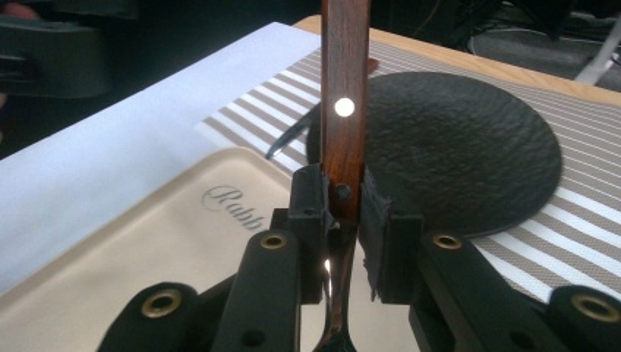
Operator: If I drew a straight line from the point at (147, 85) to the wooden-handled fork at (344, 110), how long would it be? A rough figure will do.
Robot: 51cm.
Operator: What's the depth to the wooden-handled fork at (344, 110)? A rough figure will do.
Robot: 8cm.
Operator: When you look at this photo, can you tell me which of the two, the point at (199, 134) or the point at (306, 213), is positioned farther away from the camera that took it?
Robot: The point at (199, 134).
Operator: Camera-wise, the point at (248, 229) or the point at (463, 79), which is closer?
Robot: The point at (248, 229).
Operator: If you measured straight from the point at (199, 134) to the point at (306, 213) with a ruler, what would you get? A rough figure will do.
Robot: 32cm.
